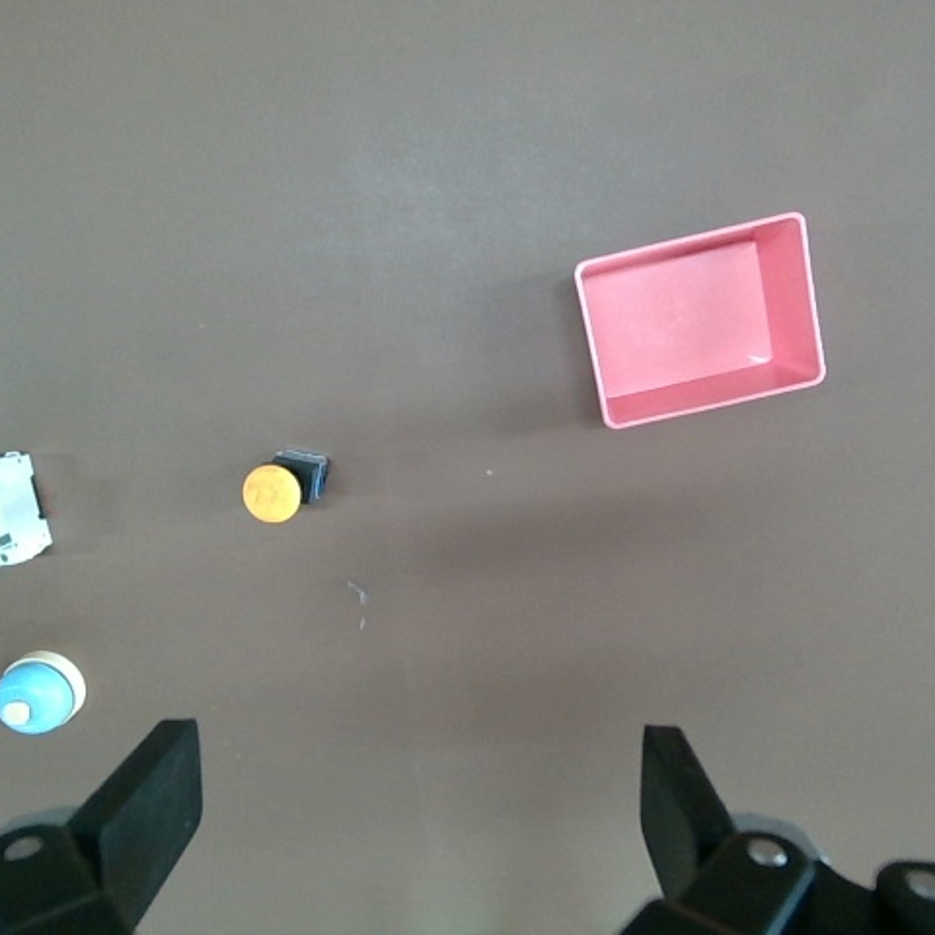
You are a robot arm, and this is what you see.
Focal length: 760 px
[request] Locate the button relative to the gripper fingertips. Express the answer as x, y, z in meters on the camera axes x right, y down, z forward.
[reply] (-0.124, -0.046, 0.334)
